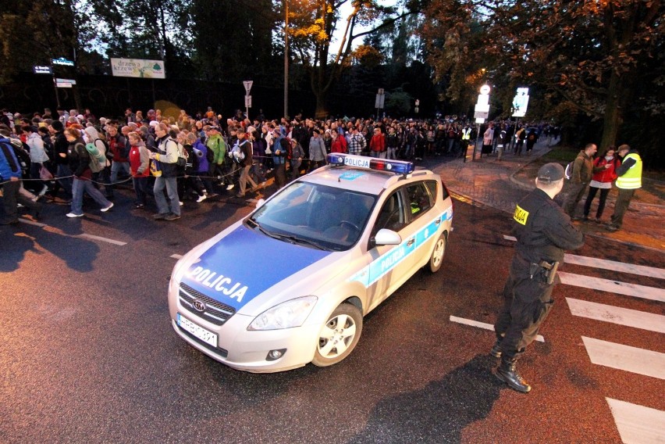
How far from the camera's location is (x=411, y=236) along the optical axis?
4633mm

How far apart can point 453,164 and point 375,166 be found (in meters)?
14.7

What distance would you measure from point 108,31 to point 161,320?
26062mm

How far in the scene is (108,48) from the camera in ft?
85.7

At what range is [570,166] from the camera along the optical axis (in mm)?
8438

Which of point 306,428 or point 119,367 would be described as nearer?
point 306,428

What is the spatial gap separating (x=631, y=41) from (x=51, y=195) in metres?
16.2

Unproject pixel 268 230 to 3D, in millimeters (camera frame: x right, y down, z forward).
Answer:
(-720, 93, 4195)

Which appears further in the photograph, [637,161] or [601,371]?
[637,161]

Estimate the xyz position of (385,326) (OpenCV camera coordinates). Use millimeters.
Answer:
(631, 1229, 4371)

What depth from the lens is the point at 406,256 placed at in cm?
462

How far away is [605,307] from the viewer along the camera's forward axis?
514 centimetres

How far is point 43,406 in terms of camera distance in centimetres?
305

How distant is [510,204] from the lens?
10766 millimetres

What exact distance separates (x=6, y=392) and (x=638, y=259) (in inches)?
376

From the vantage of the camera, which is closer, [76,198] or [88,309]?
[88,309]

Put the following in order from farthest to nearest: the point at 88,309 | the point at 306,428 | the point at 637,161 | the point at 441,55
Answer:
1. the point at 441,55
2. the point at 637,161
3. the point at 88,309
4. the point at 306,428

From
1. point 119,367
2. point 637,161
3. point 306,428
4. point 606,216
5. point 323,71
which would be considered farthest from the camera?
point 323,71

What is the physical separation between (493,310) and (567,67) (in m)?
10.8

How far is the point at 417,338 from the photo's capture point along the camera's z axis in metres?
4.20

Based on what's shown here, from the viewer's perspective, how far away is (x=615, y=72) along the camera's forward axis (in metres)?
11.2

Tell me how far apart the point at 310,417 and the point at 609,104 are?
1449cm

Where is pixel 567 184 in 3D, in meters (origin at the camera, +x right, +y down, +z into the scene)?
(5.54, -0.88, 8.76)
